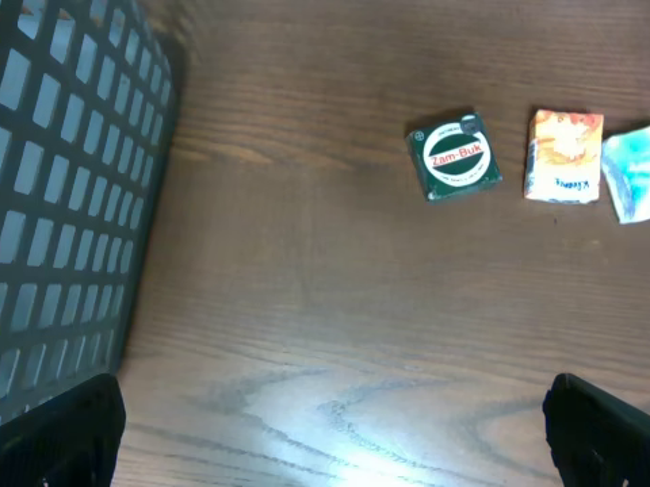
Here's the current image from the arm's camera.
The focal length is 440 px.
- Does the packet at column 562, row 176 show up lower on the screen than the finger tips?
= no
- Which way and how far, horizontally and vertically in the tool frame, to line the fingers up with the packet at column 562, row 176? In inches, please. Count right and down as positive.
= 7.6, 1.4
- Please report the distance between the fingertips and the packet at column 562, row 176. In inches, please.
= 13.4
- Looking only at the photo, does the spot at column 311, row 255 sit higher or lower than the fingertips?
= higher
